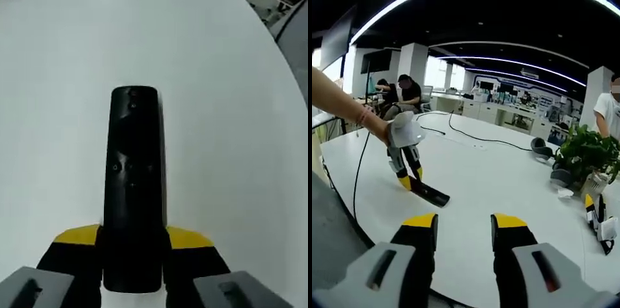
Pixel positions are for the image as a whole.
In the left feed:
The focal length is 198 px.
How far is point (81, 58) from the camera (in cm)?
18.9
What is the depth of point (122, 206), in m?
0.11
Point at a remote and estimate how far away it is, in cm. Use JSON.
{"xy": [132, 186], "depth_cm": 11.4}
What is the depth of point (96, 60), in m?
0.19
